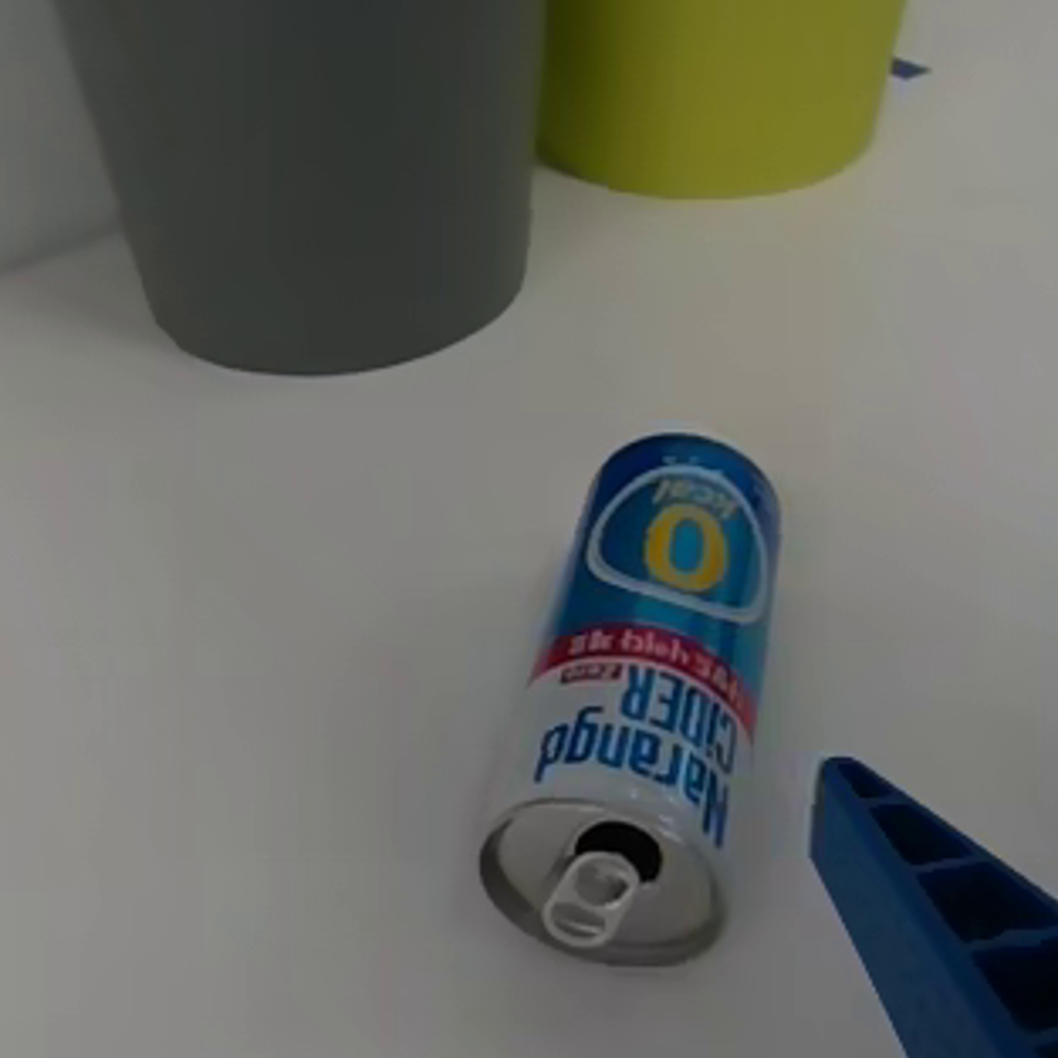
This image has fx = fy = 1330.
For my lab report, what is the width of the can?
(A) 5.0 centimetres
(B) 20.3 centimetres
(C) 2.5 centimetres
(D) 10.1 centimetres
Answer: (A) 5.0 centimetres
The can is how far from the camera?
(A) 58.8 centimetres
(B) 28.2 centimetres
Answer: (B) 28.2 centimetres
